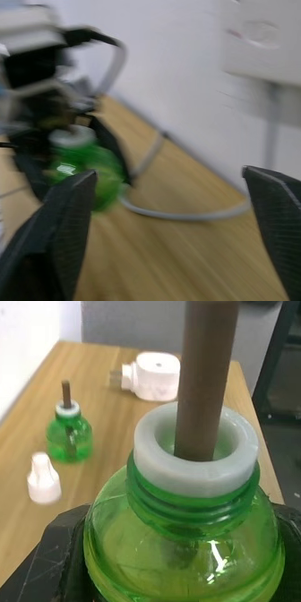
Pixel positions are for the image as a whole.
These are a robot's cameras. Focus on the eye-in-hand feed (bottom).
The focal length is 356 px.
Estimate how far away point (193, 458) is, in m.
0.065
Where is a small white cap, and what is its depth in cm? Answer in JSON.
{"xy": [44, 479], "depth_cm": 28.3}
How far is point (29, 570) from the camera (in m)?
0.065
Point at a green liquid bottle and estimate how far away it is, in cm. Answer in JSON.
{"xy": [183, 565], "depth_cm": 6.5}
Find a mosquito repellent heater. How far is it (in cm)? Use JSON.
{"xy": [150, 375], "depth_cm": 41.4}
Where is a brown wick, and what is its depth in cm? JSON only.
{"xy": [208, 358], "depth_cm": 5.5}
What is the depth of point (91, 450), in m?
0.333
